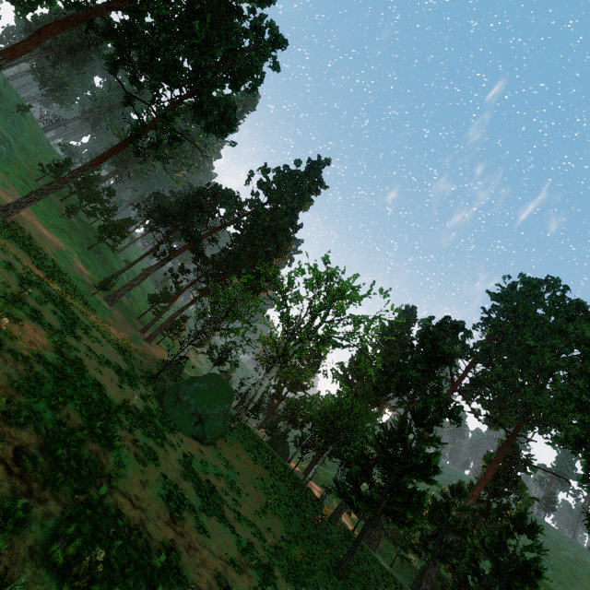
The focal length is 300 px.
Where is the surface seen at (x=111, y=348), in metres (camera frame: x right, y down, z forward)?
(-14.92, 4.30, 23.94)

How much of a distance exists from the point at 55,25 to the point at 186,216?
2312cm

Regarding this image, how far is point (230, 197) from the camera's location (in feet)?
171

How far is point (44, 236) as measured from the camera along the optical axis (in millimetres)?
34094

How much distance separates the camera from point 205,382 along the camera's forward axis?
28.0m

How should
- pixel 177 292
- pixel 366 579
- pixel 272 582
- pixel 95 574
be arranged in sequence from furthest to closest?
pixel 177 292, pixel 366 579, pixel 272 582, pixel 95 574

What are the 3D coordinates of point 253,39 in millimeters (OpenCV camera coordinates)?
(-4785, -29837, 34406)

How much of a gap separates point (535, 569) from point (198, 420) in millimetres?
27197

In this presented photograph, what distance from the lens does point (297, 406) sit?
160ft

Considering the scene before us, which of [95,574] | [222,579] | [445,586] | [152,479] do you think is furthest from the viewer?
[445,586]

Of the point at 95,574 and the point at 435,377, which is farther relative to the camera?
the point at 435,377

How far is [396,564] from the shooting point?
136 feet

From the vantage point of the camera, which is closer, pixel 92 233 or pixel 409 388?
pixel 409 388

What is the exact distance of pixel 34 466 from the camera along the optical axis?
795cm

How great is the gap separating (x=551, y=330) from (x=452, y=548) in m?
32.3

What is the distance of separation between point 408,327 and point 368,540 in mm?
39526

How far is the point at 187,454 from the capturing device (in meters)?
19.9

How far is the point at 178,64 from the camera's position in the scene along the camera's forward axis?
1121 inches

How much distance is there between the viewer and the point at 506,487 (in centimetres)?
4194

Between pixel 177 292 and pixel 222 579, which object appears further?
pixel 177 292

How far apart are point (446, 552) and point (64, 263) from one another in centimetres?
4962

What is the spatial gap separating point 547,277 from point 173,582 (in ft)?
221

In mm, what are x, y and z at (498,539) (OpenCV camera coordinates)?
(15859, 19096, 23016)
